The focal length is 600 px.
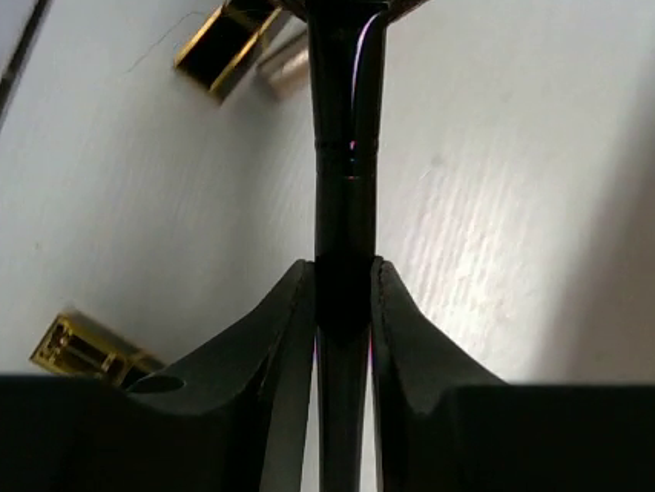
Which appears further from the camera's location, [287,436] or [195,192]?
[195,192]

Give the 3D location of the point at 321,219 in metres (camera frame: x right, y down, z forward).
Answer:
(-0.001, -0.006, 0.136)

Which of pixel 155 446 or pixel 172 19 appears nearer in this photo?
pixel 155 446

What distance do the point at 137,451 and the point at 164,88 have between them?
27.3cm

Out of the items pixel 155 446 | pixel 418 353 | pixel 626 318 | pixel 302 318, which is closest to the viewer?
pixel 155 446

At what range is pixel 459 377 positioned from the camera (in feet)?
0.265

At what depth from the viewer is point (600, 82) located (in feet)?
0.951

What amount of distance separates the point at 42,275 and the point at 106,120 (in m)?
0.078

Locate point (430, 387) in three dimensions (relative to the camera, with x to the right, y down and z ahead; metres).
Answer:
(0.013, 0.018, 0.076)

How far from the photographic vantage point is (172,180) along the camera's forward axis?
290 millimetres

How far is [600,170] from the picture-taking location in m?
0.288

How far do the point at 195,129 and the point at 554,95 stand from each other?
17.8cm

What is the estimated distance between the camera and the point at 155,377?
0.082m

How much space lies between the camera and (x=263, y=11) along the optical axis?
27.2 cm

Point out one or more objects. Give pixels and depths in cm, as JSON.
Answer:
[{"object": "black fan-headed brush", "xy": [338, 124], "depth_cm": 12.6}]

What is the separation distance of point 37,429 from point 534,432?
0.027 m

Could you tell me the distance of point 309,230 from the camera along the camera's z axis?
0.288m

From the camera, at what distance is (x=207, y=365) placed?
0.086 metres
